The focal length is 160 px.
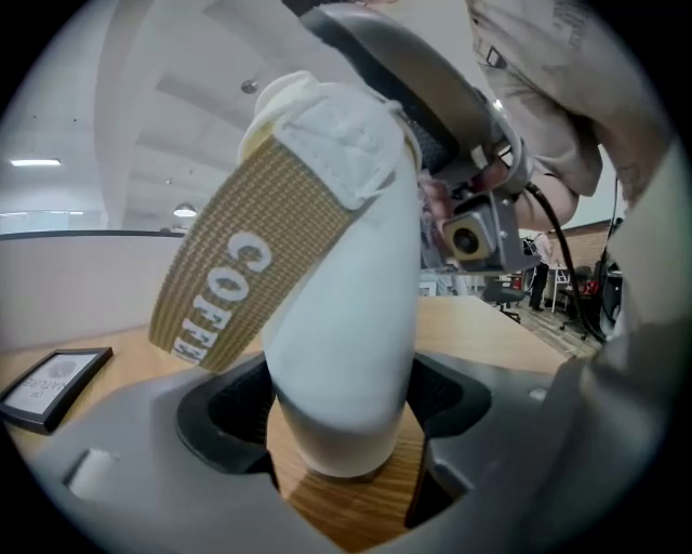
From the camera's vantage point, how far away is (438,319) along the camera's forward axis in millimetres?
321

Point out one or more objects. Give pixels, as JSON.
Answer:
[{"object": "bottle", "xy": [346, 313]}]

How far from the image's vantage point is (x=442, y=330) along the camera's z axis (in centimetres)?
26.5

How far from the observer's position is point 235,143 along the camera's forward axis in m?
2.705
